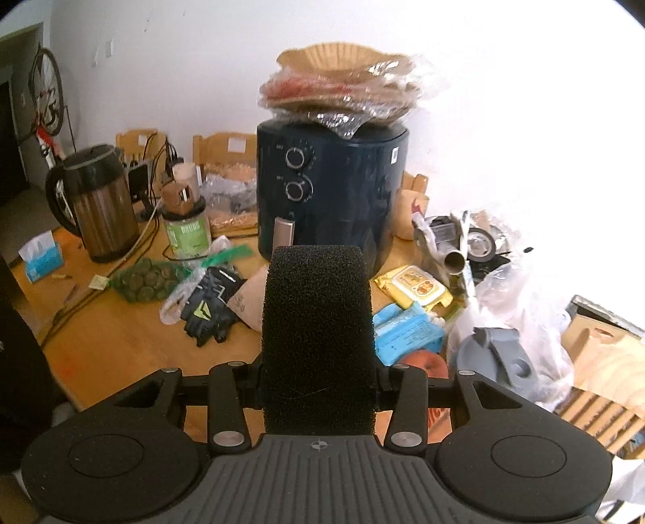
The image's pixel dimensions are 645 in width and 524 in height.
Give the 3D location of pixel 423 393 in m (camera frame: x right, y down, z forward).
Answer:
(0.029, 0.031, 0.075)

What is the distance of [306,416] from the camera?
85 mm

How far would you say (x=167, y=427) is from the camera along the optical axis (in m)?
0.058

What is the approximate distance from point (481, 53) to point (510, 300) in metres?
0.554

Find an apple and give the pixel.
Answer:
(423, 361)

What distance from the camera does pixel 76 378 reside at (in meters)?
0.365

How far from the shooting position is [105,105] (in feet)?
3.614

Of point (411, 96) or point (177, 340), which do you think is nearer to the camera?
point (411, 96)

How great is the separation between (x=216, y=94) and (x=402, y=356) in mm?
974

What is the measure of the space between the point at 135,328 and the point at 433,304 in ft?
1.702

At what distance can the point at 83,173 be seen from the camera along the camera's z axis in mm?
458

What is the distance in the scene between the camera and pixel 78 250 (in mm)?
626

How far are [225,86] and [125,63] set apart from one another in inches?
27.46

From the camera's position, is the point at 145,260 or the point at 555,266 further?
the point at 555,266

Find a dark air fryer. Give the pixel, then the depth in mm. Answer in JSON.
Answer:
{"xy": [330, 194], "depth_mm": 443}

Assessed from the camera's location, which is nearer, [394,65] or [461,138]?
[394,65]

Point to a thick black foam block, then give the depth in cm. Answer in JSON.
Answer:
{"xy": [318, 335], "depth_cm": 9.5}

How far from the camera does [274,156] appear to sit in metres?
0.448

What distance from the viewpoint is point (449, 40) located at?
481 millimetres

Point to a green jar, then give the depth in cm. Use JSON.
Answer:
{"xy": [187, 234], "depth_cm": 56.5}

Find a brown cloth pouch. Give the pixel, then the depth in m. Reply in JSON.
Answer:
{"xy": [250, 300], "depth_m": 0.479}

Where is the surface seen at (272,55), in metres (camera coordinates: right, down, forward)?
(-0.132, -0.655, 0.694)

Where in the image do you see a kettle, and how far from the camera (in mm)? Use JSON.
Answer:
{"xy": [100, 202], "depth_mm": 519}
